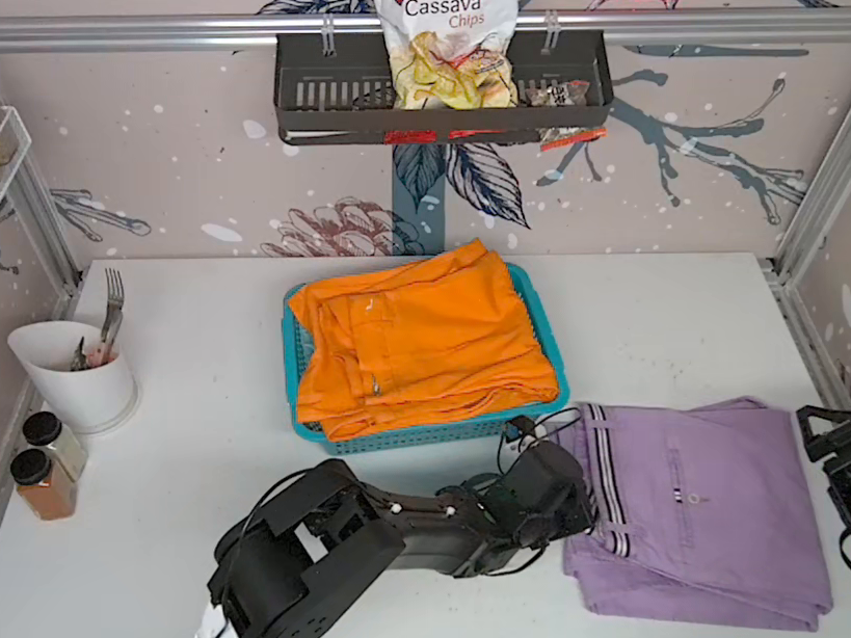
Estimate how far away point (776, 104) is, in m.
1.083
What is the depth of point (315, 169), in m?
1.160
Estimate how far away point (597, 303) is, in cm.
119.3
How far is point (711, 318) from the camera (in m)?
1.199
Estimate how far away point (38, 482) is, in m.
0.895
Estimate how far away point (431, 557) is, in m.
0.668
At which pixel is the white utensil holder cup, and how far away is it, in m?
(101, 398), 0.990 m
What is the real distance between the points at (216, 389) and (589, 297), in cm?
59.8
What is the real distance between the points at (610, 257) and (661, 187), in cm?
13.7
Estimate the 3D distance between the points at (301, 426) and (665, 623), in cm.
48.1
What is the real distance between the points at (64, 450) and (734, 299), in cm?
101.6
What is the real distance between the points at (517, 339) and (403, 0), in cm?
43.4
